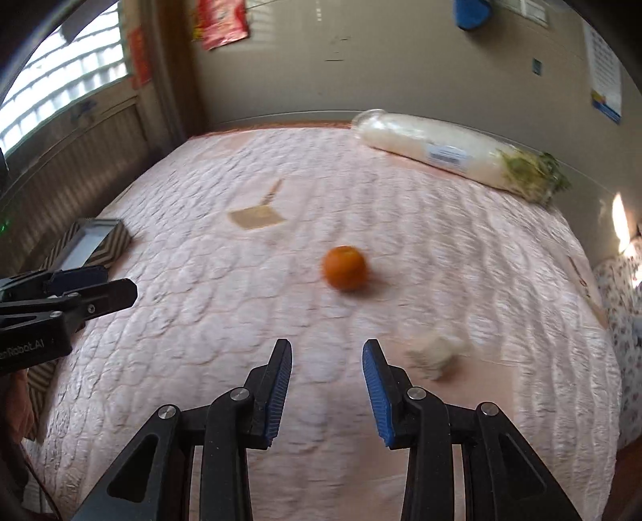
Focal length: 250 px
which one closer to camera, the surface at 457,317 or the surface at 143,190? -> surface at 457,317
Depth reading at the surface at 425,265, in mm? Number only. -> 193
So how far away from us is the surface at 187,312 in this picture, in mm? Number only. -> 183
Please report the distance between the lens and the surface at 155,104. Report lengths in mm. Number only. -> 466
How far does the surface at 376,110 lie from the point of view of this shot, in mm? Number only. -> 301
